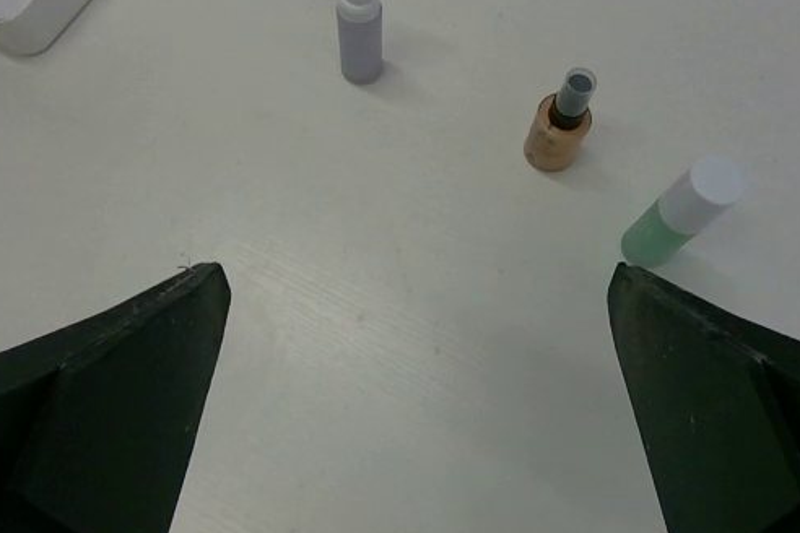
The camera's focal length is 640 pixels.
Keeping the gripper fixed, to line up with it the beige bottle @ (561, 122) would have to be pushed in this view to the left.
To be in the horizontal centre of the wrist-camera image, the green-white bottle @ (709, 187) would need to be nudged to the left.
